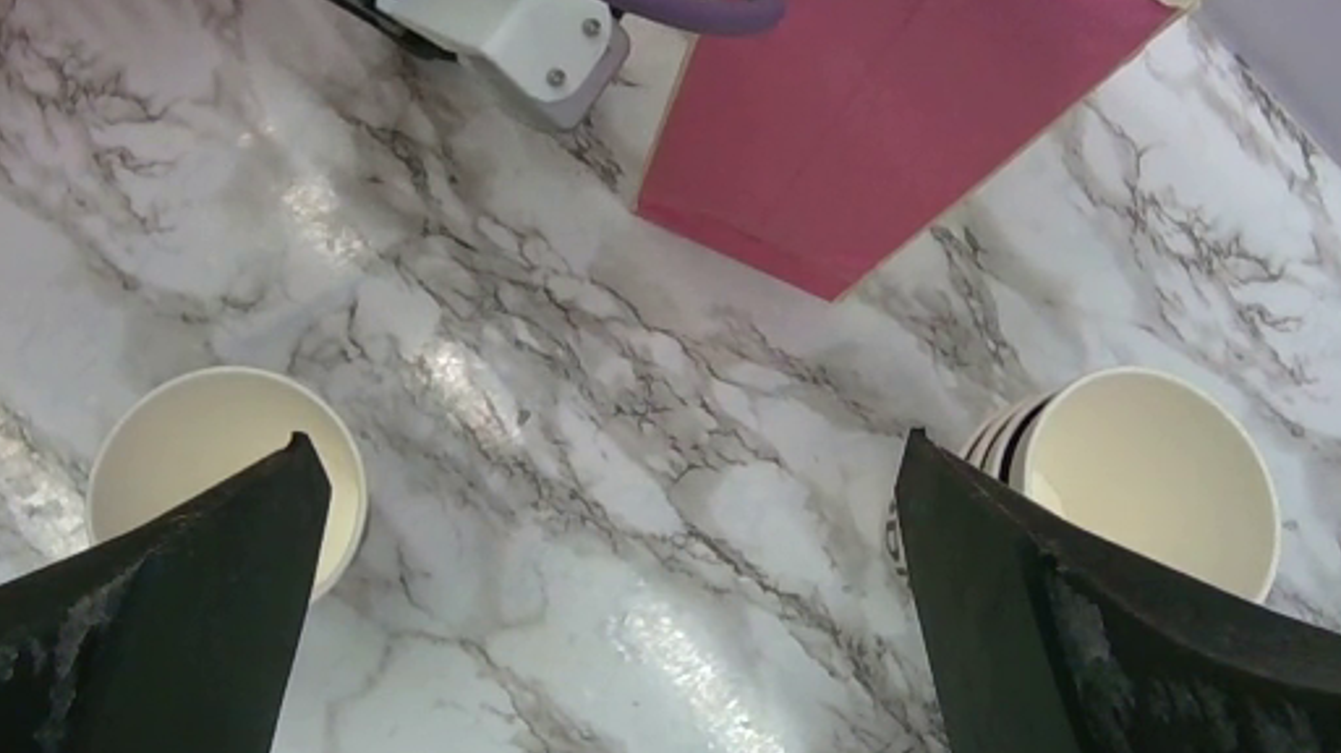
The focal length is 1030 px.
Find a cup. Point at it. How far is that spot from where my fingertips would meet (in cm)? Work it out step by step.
Where the fingertips would meet: pixel (608, 473), depth ≈ 14.9 cm
Cup: pixel (1133, 456), depth ≈ 34.2 cm
Ahead = object depth - fingertip depth = 34.2 - 14.9 = 19.3 cm
Right of the fingertips ≈ 16.8 cm
Down from the fingertips ≈ 2.0 cm
Straight-line distance = sqrt(ahead^2 + right^2 + down^2) = sqrt(19.3^2 + 16.8^2 + 2.0^2) = 25.7 cm
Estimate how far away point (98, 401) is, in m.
0.443
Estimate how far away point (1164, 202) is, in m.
0.535
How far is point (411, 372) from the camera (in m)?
0.464
